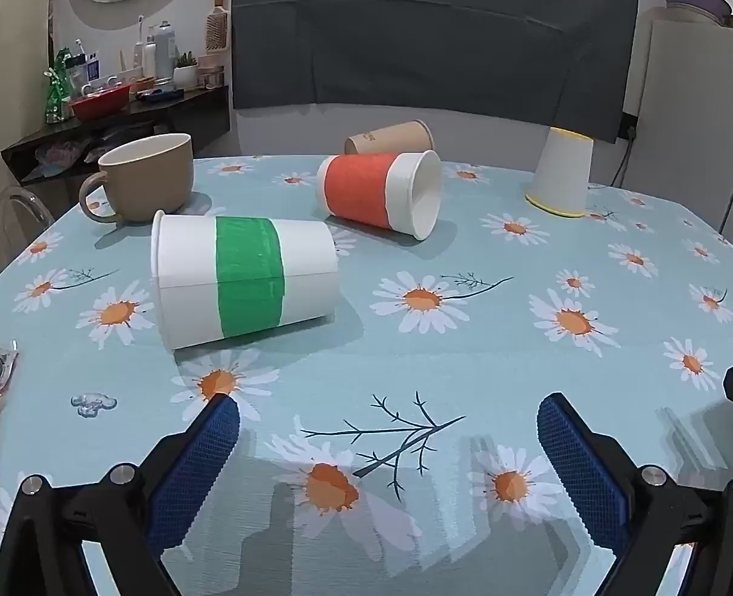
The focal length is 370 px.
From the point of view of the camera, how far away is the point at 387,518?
0.406 feet

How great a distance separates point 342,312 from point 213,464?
0.14m

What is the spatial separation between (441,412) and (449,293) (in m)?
0.10

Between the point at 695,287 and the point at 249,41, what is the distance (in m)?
1.07

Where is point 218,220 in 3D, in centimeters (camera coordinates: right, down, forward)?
(-7.3, -3.8, 16.9)

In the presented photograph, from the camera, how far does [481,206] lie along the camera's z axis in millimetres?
367

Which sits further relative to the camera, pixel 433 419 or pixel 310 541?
pixel 433 419

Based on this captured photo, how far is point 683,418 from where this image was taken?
5.96 inches

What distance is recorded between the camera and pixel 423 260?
0.27m

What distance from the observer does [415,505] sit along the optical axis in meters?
0.13

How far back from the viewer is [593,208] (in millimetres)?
408

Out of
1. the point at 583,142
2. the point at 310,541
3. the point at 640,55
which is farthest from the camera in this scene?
the point at 640,55

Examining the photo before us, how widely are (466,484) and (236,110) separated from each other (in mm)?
1058

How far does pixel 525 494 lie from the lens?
0.13m

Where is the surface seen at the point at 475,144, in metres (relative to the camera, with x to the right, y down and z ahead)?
(0.305, -0.436, 0.958)

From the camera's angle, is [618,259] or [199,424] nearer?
[199,424]

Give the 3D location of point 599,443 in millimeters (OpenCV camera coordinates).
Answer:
(57, 37, 74)

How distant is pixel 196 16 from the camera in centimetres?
71.5

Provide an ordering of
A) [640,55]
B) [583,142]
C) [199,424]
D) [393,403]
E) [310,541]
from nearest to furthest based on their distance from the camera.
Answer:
1. [199,424]
2. [310,541]
3. [393,403]
4. [583,142]
5. [640,55]

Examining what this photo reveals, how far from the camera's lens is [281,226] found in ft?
0.59

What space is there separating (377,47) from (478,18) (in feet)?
0.93

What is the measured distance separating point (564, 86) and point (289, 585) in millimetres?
1176

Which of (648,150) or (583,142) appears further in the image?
(648,150)
